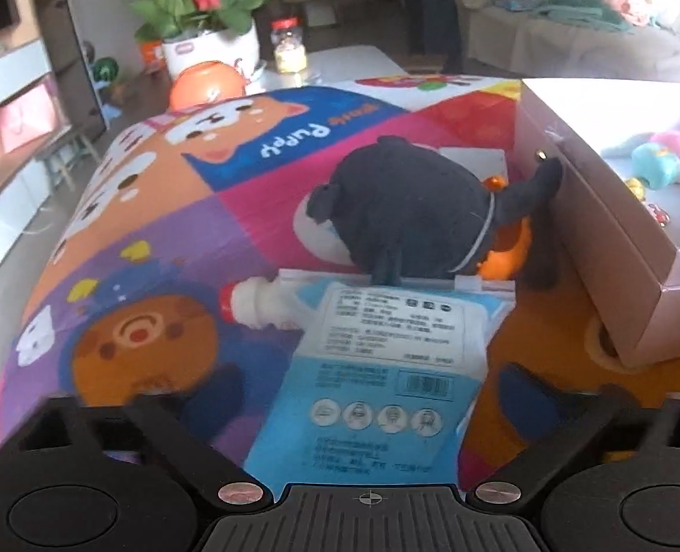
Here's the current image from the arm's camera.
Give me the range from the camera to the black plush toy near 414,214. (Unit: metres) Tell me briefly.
Roughly 0.187 metres.
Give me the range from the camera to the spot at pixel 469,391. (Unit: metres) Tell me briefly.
Roughly 0.131 metres.
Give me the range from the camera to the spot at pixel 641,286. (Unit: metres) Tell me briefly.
Roughly 0.146 metres.
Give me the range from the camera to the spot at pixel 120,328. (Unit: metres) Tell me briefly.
Roughly 0.222 metres.
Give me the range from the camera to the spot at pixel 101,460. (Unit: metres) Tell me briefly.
Roughly 0.065 metres.
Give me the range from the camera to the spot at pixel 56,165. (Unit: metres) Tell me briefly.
Roughly 1.778 metres.
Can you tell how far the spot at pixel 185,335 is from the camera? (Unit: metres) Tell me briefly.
Around 0.219 metres.
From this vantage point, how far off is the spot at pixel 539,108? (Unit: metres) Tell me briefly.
0.237 metres or so.
